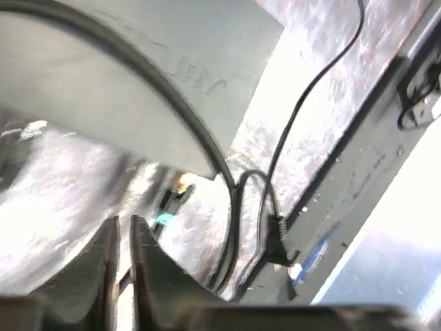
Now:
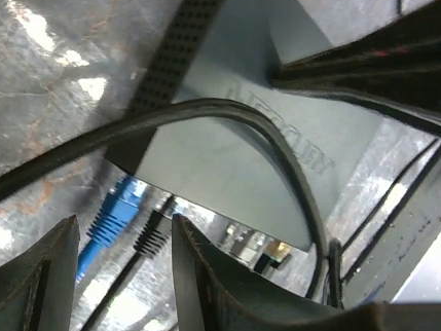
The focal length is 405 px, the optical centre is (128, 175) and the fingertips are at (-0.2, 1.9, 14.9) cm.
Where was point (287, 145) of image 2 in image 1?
[146, 58]
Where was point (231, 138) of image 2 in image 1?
[72, 46]
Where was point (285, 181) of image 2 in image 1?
[162, 101]
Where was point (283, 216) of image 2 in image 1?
[170, 141]
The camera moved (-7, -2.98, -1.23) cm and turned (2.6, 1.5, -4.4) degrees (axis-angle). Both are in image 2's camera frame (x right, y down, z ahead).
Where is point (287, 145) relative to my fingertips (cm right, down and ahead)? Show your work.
Match in image 1: (146, 58)
Lens distortion: small
Corrected for the turn = (146, 58) rotated by (-2.6, -1.5, 4.4) degrees = (143, 79)
Parallax in x = 143 - 287 = -144 px
Pixels from centre = 143 - 128 = 15 px
Depth = (focal length · move right - pixels from centre · move ahead) / parallax = (405 · (-7) - 15 · (-1.23)) / (-144) = (-2835 - (-18.45)) / (-144) = -2816.55 / (-144) = 19.6 cm
Right of the camera = (x - centre x) · depth / focal length = (287 - 128) · 19.6 / 405 = 7.7 cm
Down from the camera = (y - centre y) · depth / focal length = (145 - 175) · 19.6 / 405 = -1.5 cm
Offset = (right, down, depth) - fingertips = (7.7, -1.5, 19.6) - (-0.2, 1.9, 14.9) = (7.9, -3.4, 4.7) cm
Would closing now pinch that exact spot? no
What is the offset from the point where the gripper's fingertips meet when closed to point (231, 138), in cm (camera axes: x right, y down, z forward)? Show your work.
Match in image 1: (72, 46)
Lens distortion: small
Corrected for the turn = (72, 46) rotated by (-2.6, -1.5, 4.4) degrees = (71, 61)
Parallax in x = 71 - 231 = -160 px
Pixels from centre = 71 - 128 = -57 px
Depth = (focal length · move right - pixels from centre · move ahead) / parallax = (405 · (-7) - (-57) · (-1.23)) / (-160) = (-2835 - 70.11) / (-160) = -2905.11 / (-160) = 18.2 cm
Right of the camera = (x - centre x) · depth / focal length = (231 - 128) · 18.2 / 405 = 4.6 cm
Down from the camera = (y - centre y) · depth / focal length = (138 - 175) · 18.2 / 405 = -1.7 cm
Offset = (right, down, depth) - fingertips = (4.6, -1.7, 18.2) - (-0.2, 1.9, 14.9) = (4.8, -3.6, 3.3) cm
Would closing now pinch that exact spot? no
